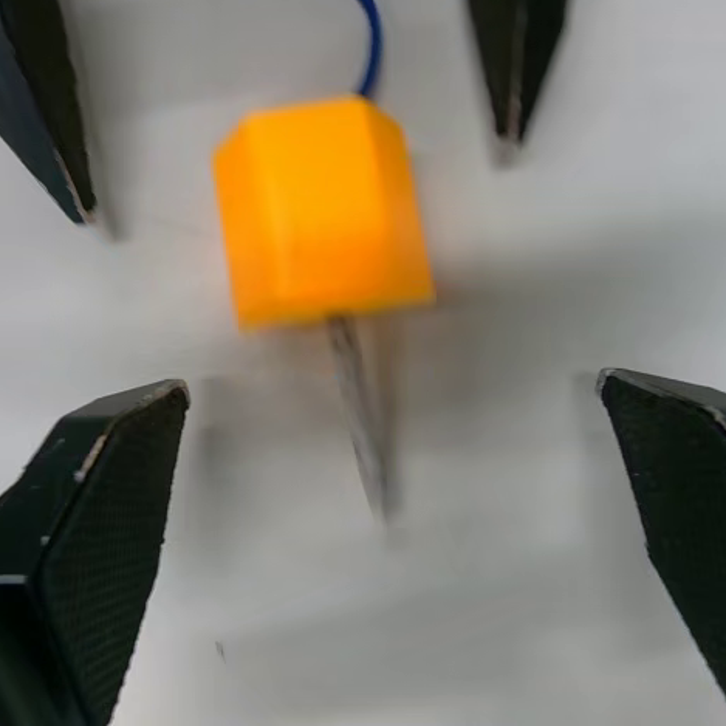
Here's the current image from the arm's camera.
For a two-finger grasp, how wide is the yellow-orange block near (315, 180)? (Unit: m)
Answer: 0.03 meters
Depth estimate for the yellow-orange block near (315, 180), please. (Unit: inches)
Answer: 3 inches
